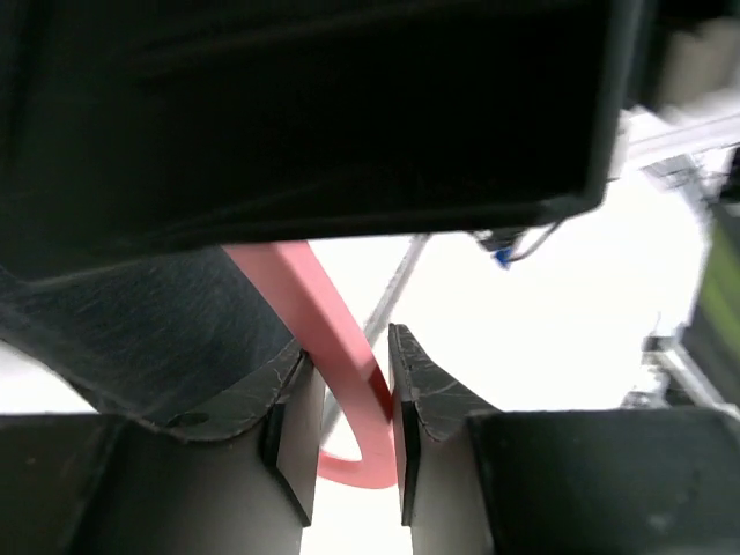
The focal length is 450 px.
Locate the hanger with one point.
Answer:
(306, 283)

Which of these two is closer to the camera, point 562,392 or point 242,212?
point 242,212

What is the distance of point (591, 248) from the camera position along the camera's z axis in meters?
0.740

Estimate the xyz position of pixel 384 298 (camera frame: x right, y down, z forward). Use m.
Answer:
(0.012, 0.016, 0.489)

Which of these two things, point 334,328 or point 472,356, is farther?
point 472,356

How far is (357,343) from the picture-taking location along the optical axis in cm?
11.2

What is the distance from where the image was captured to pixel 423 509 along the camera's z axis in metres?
0.063

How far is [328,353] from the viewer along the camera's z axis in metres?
0.112

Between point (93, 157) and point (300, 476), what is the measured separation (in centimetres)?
7.6

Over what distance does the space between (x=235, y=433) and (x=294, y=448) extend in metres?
0.034

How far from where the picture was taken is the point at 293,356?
4.37 inches

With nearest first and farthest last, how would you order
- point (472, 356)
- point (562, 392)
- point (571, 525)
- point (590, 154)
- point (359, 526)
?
point (571, 525)
point (590, 154)
point (359, 526)
point (472, 356)
point (562, 392)

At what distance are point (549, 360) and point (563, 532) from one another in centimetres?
69.4

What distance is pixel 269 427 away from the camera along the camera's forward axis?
0.243 ft

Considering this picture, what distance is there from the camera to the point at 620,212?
0.799 metres

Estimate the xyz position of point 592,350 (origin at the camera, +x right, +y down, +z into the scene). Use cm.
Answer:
(36.2, 11.1, 74.4)

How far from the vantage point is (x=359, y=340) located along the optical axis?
112mm

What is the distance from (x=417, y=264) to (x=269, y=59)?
47.4cm
